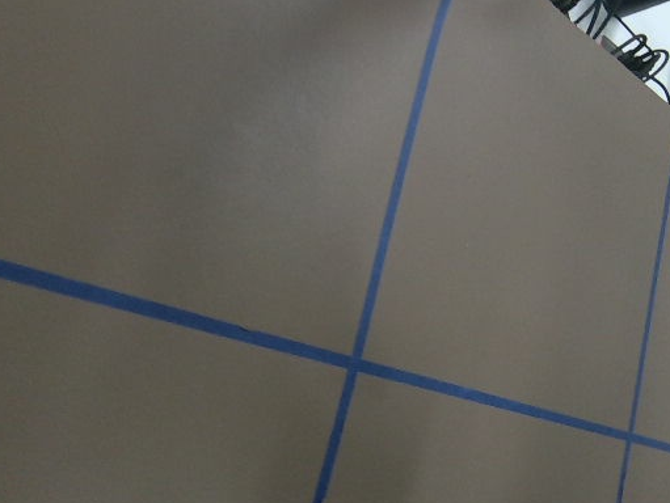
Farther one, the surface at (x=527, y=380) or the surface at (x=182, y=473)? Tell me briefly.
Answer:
I'd go with the surface at (x=527, y=380).
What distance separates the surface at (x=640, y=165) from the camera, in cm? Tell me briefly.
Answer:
69 cm, roughly.
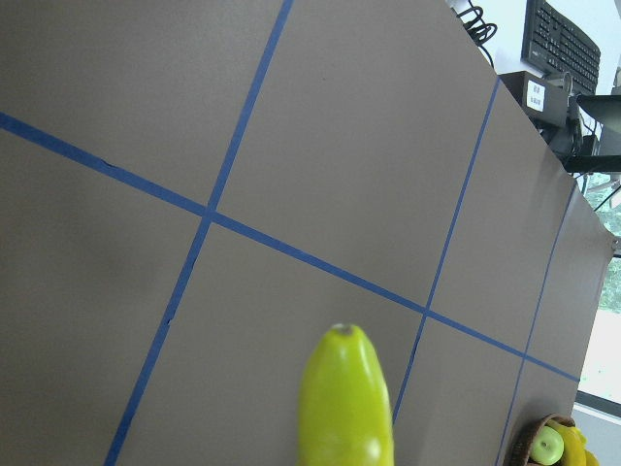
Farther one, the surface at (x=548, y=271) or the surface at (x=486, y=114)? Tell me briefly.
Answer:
I'd go with the surface at (x=548, y=271).
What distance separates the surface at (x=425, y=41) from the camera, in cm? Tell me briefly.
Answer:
59 cm, roughly.
